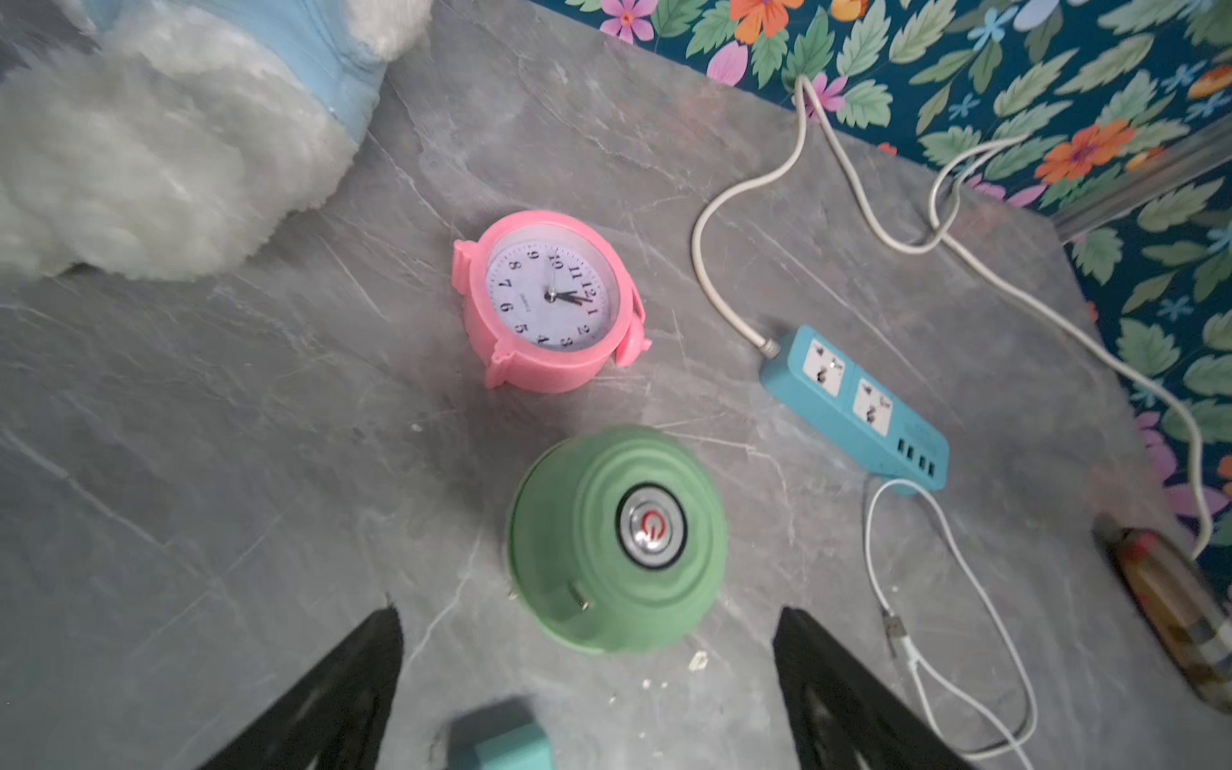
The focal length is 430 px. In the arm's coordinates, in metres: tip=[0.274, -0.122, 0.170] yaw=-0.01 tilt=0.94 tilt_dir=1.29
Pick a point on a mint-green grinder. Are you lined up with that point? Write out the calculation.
Mint-green grinder: at (616, 539)
Where the gripper would land if lowered vertically: (496, 611)
Error right in the image ≈ 0.023 m
Error up in the image ≈ 0.022 m
Image right, in the arm's axes = (cos(yaw), sin(yaw)) = (cos(-0.01), sin(-0.01)) = (1.000, -0.010)
Image up, in the arm's axes = (-sin(yaw), cos(yaw)) = (0.010, 1.000)
Move = error right · image right + error up · image up = 0.023 · (1.000, -0.010) + 0.022 · (0.010, 1.000) = (0.023, 0.022) m
Goal = tip + move = (0.274, -0.122) + (0.023, 0.022) = (0.297, -0.100) m
Length of the move = √(0.023² + 0.022²) = 0.032 m
Lined up (within 0.02 m)? 0.032 ≥ 0.02, so no
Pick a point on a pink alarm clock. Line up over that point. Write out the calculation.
Pink alarm clock: at (546, 300)
Where the gripper would land if lowered vertically: (496, 611)
Error right in the image ≈ 0.010 m
Error up in the image ≈ 0.161 m
Image right, in the arm's axes = (cos(yaw), sin(yaw)) = (cos(-0.01), sin(-0.01)) = (1.000, -0.010)
Image up, in the arm's axes = (-sin(yaw), cos(yaw)) = (0.010, 1.000)
Move = error right · image right + error up · image up = 0.010 · (1.000, -0.010) + 0.161 · (0.010, 1.000) = (0.012, 0.161) m
Goal = tip + move = (0.274, -0.122) + (0.012, 0.161) = (0.286, 0.039) m
Length of the move = √(0.012² + 0.161²) = 0.161 m
Lined up before moving (within 0.02 m)? 0.161 ≥ 0.02, so no
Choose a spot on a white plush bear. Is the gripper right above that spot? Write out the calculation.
White plush bear: at (153, 146)
Where the gripper would land if lowered vertically: (496, 611)
Error right in the image ≈ -0.136 m
Error up in the image ≈ 0.130 m
Image right, in the arm's axes = (cos(yaw), sin(yaw)) = (cos(-0.01), sin(-0.01)) = (1.000, -0.010)
Image up, in the arm's axes = (-sin(yaw), cos(yaw)) = (0.010, 1.000)
Move = error right · image right + error up · image up = -0.136 · (1.000, -0.010) + 0.130 · (0.010, 1.000) = (-0.135, 0.131) m
Goal = tip + move = (0.274, -0.122) + (-0.135, 0.131) = (0.139, 0.009) m
Length of the move = √((-0.135)² + 0.131²) = 0.188 m
Lined up (within 0.02 m)? 0.188 ≥ 0.02, so no
